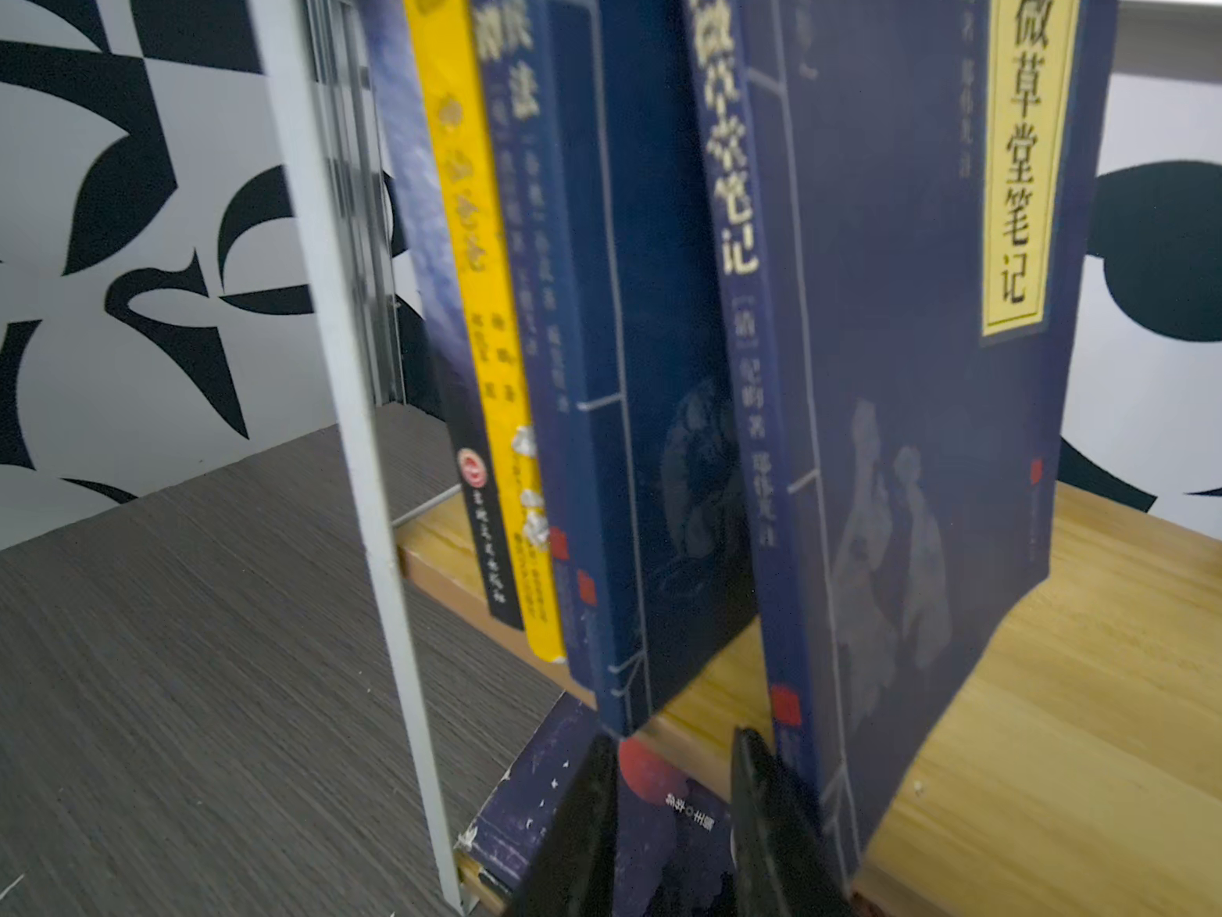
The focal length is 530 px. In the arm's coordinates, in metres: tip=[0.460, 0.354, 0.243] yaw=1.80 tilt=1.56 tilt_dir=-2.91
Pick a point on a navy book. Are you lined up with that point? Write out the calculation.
Navy book: pixel (904, 107)
Where the gripper would land if it went straight down: (689, 751)
Offset right in the picture ≈ 0.024 m
Offset up in the picture ≈ 0.044 m
Picture right, in the arm's axes = (cos(yaw), sin(yaw)) = (cos(1.80), sin(1.80)) = (-0.227, 0.974)
Picture up, in the arm's axes = (-sin(yaw), cos(yaw)) = (-0.974, -0.227)
Move = offset right · picture right + offset up · picture up = 0.024 · (-0.227, 0.974) + 0.044 · (-0.974, -0.227) = (-0.048, 0.013) m
Goal = tip + move = (0.460, 0.354) + (-0.048, 0.013) = (0.412, 0.367) m
Distance to move = √((-0.048)² + 0.013²) = 0.050 m
Lined up (within 0.02 m)? 0.050 ≥ 0.02, so no
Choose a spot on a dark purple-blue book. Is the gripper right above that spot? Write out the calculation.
Dark purple-blue book: pixel (675, 869)
Where the gripper would land if it went straight down: (689, 751)
Offset right in the picture ≈ 0.013 m, ignoring height (the point only appears left of the landing spot because of the viewpoint)
Offset up in the picture ≈ 0.047 m, ignoring height (the point only appears below the landing spot because of the viewpoint)
Picture right, in the arm's axes = (cos(yaw), sin(yaw)) = (cos(1.80), sin(1.80)) = (-0.227, 0.974)
Picture up, in the arm's axes = (-sin(yaw), cos(yaw)) = (-0.974, -0.227)
Move = offset right · picture right + offset up · picture up = 0.013 · (-0.227, 0.974) + 0.047 · (-0.974, -0.227) = (-0.049, 0.002) m
Goal = tip + move = (0.460, 0.354) + (-0.049, 0.002) = (0.411, 0.356) m
Distance to move = √((-0.049)² + 0.002²) = 0.049 m
Lined up (within 0.02 m)? 0.049 ≥ 0.02, so no
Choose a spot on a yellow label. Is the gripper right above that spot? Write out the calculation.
Yellow label: pixel (1039, 113)
Where the gripper would land if it went straight down: (689, 751)
Offset right in the picture ≈ 0.068 m
Offset up in the picture ≈ 0.083 m
Picture right, in the arm's axes = (cos(yaw), sin(yaw)) = (cos(1.80), sin(1.80)) = (-0.227, 0.974)
Picture up, in the arm's axes = (-sin(yaw), cos(yaw)) = (-0.974, -0.227)
Move = offset right · picture right + offset up · picture up = 0.068 · (-0.227, 0.974) + 0.083 · (-0.974, -0.227) = (-0.096, 0.047) m
Goal = tip + move = (0.460, 0.354) + (-0.096, 0.047) = (0.364, 0.401) m
Distance to move = √((-0.096)² + 0.047²) = 0.107 m
Lined up (within 0.02 m)? 0.107 ≥ 0.02, so no
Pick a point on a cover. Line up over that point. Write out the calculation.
Cover: pixel (425, 71)
Where the gripper would land if it went straight down: (689, 751)
Offset right in the picture ≈ -0.054 m
Offset up in the picture ≈ 0.033 m
Picture right, in the arm's axes = (cos(yaw), sin(yaw)) = (cos(1.80), sin(1.80)) = (-0.227, 0.974)
Picture up, in the arm's axes = (-sin(yaw), cos(yaw)) = (-0.974, -0.227)
Move = offset right · picture right + offset up · picture up = -0.054 · (-0.227, 0.974) + 0.033 · (-0.974, -0.227) = (-0.020, -0.060) m
Goal = tip + move = (0.460, 0.354) + (-0.020, -0.060) = (0.440, 0.294) m
Distance to move = √((-0.020)² + (-0.060)²) = 0.063 m
Lined up before the move (within 0.02 m)? 0.063 ≥ 0.02, so no
